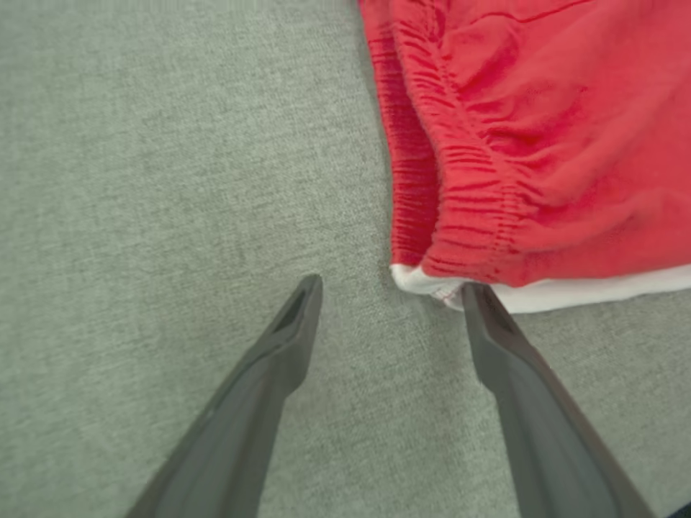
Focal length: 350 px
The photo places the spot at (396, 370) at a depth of 10.4 cm.
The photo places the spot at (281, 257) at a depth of 10.9 cm.
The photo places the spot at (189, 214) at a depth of 11.1 cm.
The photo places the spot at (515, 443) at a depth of 6.5 cm.
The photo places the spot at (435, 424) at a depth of 10.2 cm.
